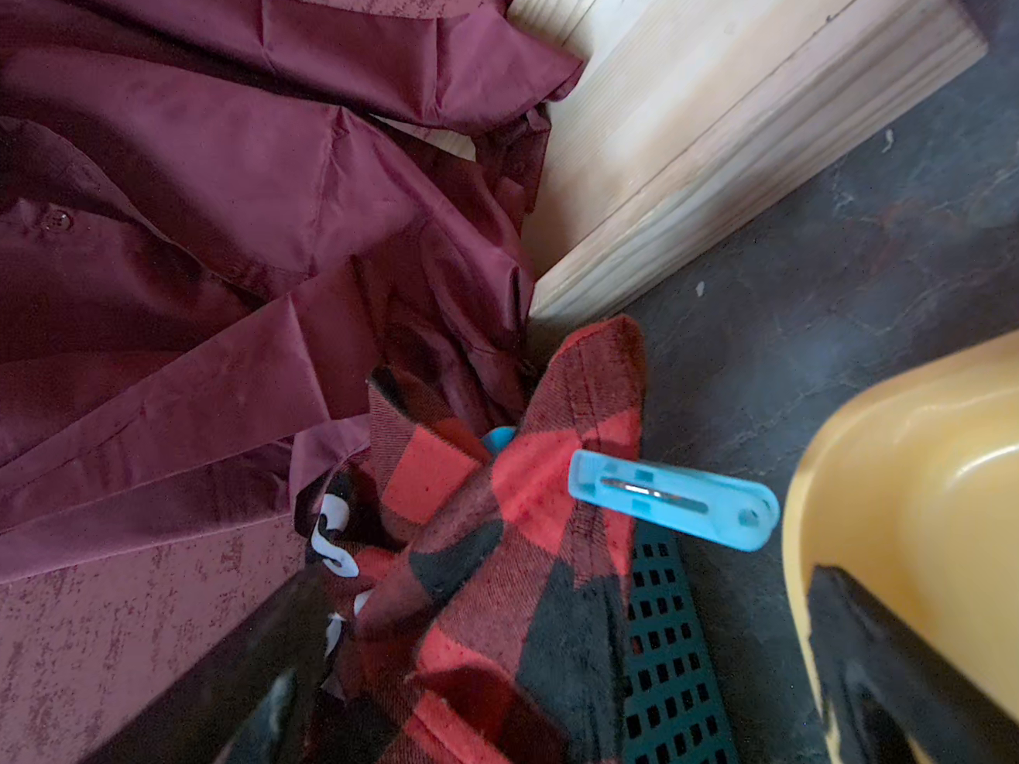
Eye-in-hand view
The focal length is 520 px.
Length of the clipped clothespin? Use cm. 5.8
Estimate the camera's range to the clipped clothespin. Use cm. 13.7
